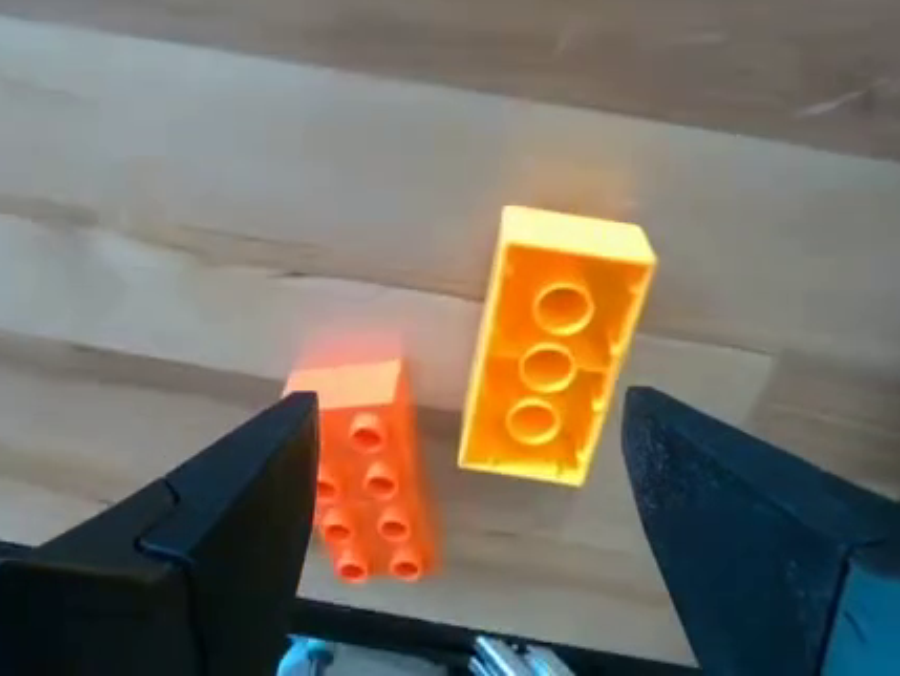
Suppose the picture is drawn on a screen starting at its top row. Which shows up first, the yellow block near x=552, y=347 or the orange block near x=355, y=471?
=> the yellow block
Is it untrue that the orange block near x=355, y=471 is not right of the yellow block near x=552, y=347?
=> no
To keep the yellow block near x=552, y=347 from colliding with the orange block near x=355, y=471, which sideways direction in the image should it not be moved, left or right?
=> left
